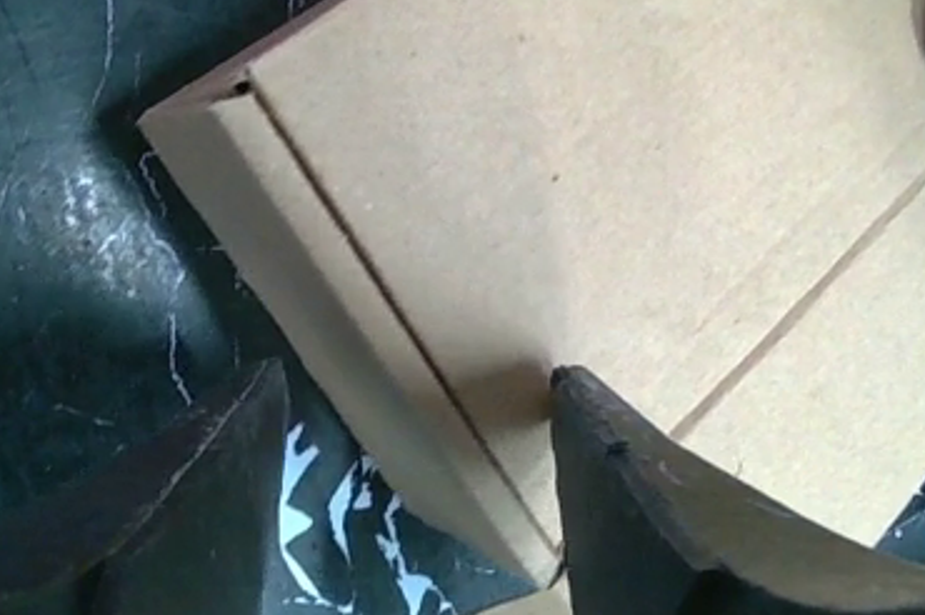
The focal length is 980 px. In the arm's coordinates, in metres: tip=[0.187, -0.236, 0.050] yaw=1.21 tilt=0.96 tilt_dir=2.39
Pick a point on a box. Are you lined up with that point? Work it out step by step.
Box: pixel (636, 131)
Going straight down, the gripper lands at: (413, 385)
Error right in the picture: about 0.034 m
Error up in the picture: about 0.041 m
Picture right, in the arm's axes = (cos(yaw), sin(yaw)) = (cos(1.21), sin(1.21)) = (0.353, 0.936)
Picture up, in the arm's axes = (-sin(yaw), cos(yaw)) = (-0.936, 0.353)
Move = error right * picture right + error up * picture up = 0.034 * (0.353, 0.936) + 0.041 * (-0.936, 0.353) = (-0.026, 0.046) m
Goal = tip + move = (0.187, -0.236) + (-0.026, 0.046) = (0.161, -0.190) m
Distance to move = sqrt((-0.026)^2 + 0.046^2) = 0.053 m
Lined up (within 0.02 m)? 0.053 >= 0.02, so no
